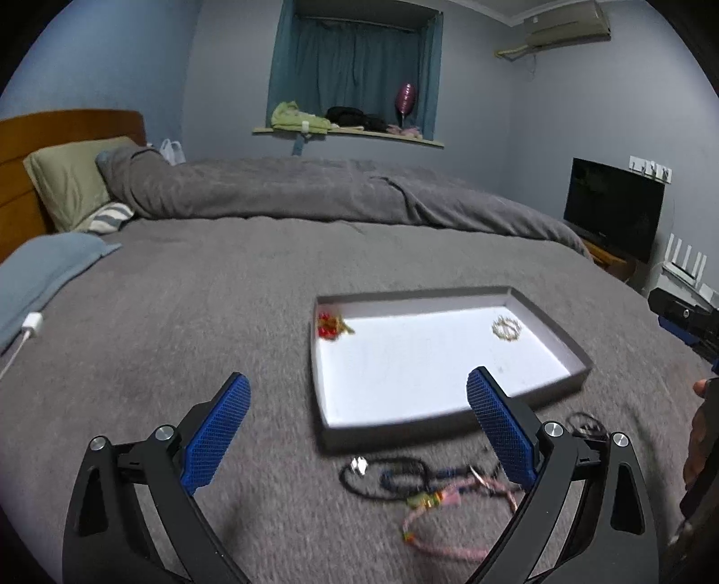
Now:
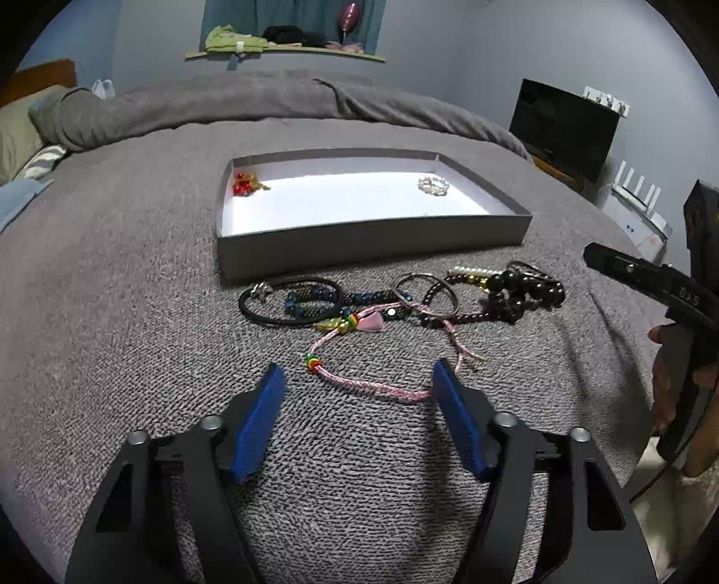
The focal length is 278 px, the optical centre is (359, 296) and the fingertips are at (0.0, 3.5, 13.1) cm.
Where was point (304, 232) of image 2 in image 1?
[401, 425]
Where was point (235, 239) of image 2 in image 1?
[340, 430]
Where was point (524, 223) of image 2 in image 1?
[585, 373]
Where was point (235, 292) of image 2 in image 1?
[334, 462]
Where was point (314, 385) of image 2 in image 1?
[406, 550]
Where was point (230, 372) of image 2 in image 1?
[337, 539]
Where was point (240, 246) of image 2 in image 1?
[345, 432]
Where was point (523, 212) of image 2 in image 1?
[586, 361]
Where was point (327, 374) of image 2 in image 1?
[419, 545]
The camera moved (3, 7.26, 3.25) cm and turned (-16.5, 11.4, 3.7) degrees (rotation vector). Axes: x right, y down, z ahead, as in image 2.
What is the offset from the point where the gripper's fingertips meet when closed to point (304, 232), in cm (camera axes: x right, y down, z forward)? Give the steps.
In image 1: (401, 425)
Lens distortion: too large to triangulate
Depth by eye ≈ 16.4 cm
Right of the camera ≈ -3.4 cm
Down from the camera ≈ -4.0 cm
From the fingertips = (right, down, depth) − fingertips = (-3.4, -4.0, 16.4) − (0.0, 3.5, 13.1) = (-3.4, -7.5, 3.3) cm
Would closing now pinch that exact spot? no
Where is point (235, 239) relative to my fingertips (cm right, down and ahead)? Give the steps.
In image 1: (340, 430)
Lens distortion: too large to triangulate
Depth by eye ≈ 15.0 cm
Right of the camera ≈ -7.4 cm
Down from the camera ≈ -3.4 cm
From the fingertips = (right, down, depth) − fingertips = (-7.4, -3.4, 15.0) − (0.0, 3.5, 13.1) = (-7.4, -6.9, 1.9) cm
Would closing now pinch that exact spot? no
